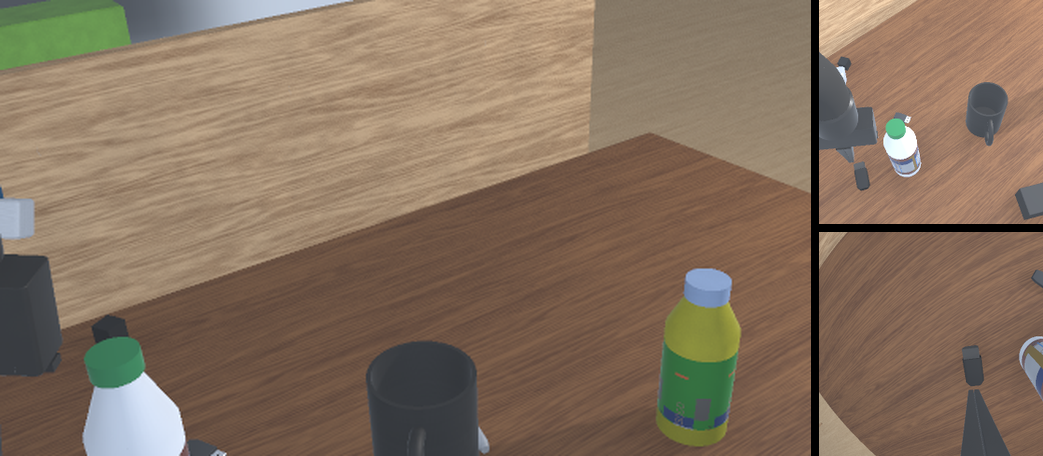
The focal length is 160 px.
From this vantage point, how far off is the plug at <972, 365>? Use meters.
0.199 m.
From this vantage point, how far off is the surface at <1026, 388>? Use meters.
0.202 m.
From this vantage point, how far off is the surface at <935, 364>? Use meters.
0.230 m.
